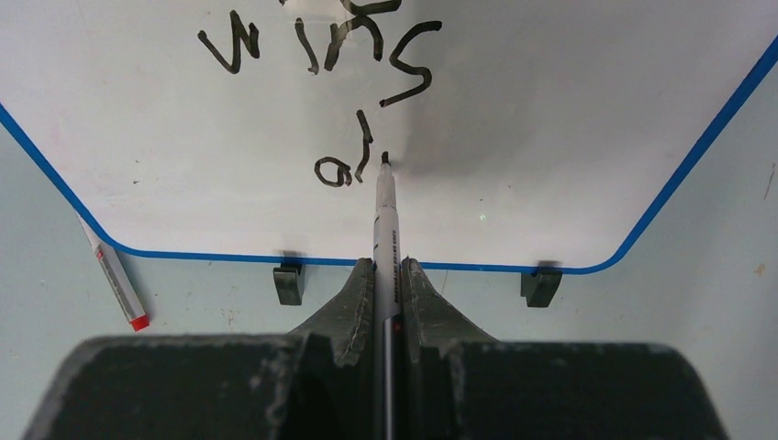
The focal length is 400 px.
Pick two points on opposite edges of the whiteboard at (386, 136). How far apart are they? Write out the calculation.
True span ≈ 29.9 cm
Opposite edges: (15, 136), (716, 136)
Apparent span = 716 - 15 = 701 px
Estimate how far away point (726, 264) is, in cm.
25.8
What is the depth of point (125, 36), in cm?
13.8
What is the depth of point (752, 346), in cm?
25.9
